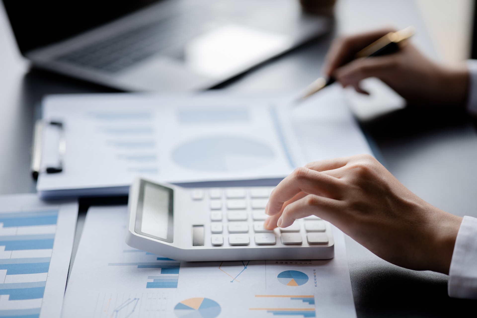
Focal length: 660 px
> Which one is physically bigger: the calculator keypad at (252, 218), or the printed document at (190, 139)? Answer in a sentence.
When the calculator keypad at (252, 218) is compared to the printed document at (190, 139), the one with the greater longest dimension is the printed document.
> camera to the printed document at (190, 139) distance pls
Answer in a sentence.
The printed document at (190, 139) sits 0.578 meters from the camera.
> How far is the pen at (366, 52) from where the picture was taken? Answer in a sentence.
The pen at (366, 52) has a depth from the camera of 0.650 meters.
